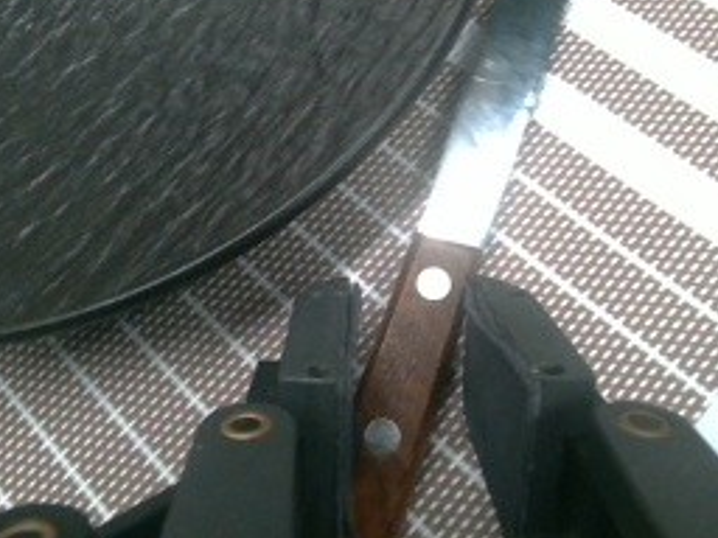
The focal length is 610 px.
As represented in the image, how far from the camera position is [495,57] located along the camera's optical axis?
5.22 inches

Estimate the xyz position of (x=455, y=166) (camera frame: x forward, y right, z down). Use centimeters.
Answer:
(12.1, 1.9, -2.0)

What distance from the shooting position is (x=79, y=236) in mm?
111

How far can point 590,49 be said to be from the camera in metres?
0.133

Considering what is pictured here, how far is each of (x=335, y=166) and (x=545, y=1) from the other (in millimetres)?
68

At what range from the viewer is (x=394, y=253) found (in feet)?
0.394

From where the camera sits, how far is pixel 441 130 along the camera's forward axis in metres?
0.131

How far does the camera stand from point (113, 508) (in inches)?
4.35

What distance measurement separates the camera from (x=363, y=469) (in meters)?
0.088

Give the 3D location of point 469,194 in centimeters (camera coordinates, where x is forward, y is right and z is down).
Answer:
(11.3, 2.0, -1.4)

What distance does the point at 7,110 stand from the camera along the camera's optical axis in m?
0.131

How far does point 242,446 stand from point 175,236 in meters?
0.051

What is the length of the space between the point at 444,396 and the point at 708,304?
56 millimetres

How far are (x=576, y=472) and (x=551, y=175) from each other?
0.070 meters

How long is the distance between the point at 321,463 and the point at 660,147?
0.095 metres

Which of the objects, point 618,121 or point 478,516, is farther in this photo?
point 618,121

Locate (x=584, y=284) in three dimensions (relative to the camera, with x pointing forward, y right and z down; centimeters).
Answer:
(11.7, 4.3, 0.3)

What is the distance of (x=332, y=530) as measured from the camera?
75 millimetres

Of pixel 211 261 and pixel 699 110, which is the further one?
pixel 699 110

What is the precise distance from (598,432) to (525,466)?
0.033ft

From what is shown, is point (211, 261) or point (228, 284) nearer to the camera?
point (211, 261)
